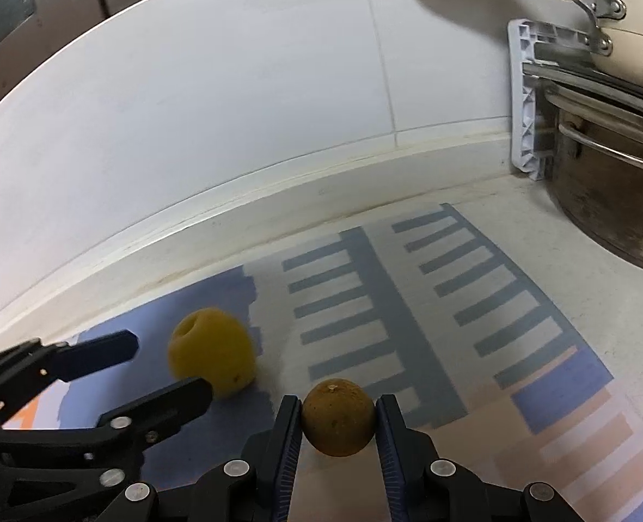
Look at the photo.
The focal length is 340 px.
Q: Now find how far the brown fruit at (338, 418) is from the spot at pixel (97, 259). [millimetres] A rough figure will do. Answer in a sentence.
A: From the spot at pixel (97, 259) to the brown fruit at (338, 418) it is 287 mm.
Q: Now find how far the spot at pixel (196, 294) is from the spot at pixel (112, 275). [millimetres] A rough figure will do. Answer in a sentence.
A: From the spot at pixel (112, 275) to the spot at pixel (196, 294) it is 100 mm.
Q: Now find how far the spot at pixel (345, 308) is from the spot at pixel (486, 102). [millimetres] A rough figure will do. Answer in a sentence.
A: From the spot at pixel (486, 102) to the spot at pixel (345, 308) it is 251 mm.
